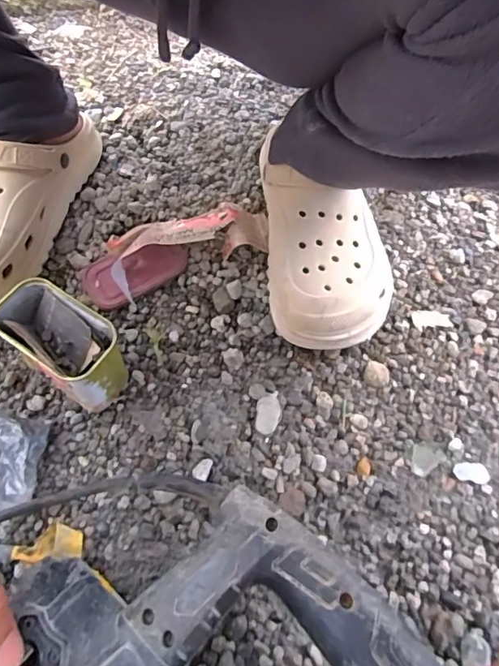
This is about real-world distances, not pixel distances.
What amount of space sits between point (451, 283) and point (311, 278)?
175 millimetres

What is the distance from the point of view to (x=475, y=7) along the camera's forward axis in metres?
0.150

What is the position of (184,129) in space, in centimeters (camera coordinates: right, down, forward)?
(-8.3, -26.2, 57.9)

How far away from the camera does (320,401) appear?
435 mm

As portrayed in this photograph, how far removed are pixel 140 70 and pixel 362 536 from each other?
2.038ft

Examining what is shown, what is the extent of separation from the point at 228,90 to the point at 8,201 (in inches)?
14.04

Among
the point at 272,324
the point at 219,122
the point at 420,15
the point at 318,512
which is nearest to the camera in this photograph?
the point at 420,15

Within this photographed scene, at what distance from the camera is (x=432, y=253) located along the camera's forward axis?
52.6 cm

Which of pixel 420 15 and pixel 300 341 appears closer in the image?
pixel 420 15

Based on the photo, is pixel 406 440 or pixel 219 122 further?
pixel 219 122

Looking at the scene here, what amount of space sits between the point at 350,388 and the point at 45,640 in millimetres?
282

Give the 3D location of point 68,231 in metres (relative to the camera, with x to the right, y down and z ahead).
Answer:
(-0.195, -0.109, 0.490)

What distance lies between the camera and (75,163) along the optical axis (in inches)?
19.33

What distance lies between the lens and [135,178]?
537mm

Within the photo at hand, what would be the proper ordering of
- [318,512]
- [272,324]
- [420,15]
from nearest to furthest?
[420,15]
[318,512]
[272,324]

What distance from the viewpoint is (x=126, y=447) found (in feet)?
1.328

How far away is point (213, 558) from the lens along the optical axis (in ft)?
0.994

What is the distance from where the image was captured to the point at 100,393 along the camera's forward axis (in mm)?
389

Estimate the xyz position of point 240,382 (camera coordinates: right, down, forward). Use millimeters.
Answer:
(-10, 41, 440)

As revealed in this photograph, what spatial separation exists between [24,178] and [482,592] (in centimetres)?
49.1

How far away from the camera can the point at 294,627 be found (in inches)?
14.48

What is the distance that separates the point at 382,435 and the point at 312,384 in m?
0.067

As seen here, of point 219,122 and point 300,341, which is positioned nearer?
point 300,341
